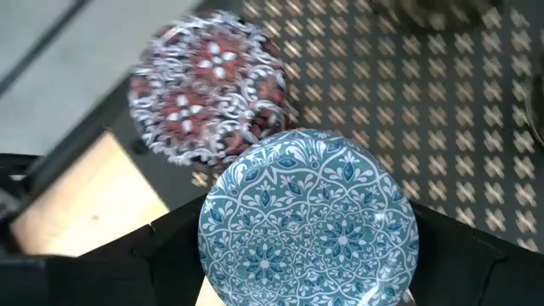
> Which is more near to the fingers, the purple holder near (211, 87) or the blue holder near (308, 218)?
blue holder
